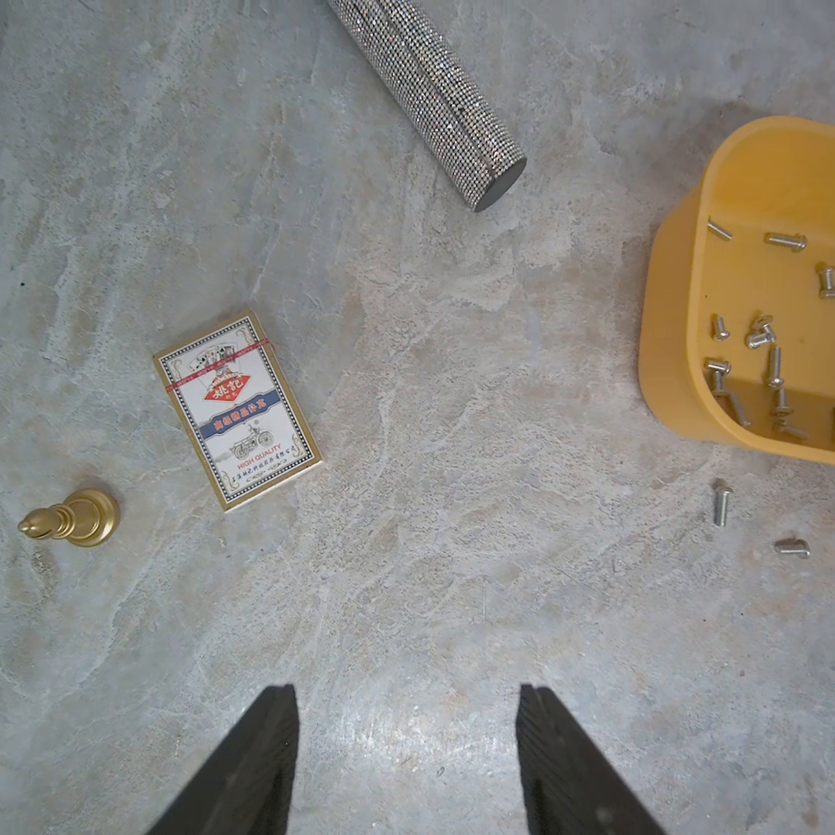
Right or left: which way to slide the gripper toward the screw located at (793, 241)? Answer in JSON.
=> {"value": "right"}
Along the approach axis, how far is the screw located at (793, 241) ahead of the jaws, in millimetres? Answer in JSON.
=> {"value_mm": 251}
